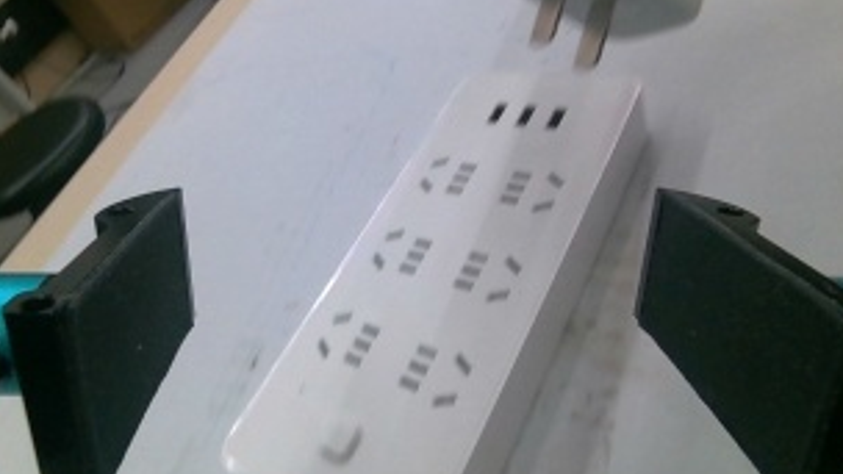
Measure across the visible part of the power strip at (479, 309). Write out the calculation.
Physical size: about 8.9 cm
Opposite edges: (354, 247), (555, 347)
Apparent size = sqrt((555 - 354)^2 + (347 - 247)^2) = 225 px
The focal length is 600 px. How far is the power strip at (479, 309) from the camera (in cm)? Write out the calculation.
Depth = focal length * physical size / apparent size = 600 * 8.9 / 225 = 23.7 cm
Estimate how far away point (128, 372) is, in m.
0.083
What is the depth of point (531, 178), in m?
0.243
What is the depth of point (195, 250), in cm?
34.9
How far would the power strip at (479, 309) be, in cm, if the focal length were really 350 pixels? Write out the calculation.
Depth = focal length * physical size / apparent size = 350 * 8.9 / 225 = 13.8 cm
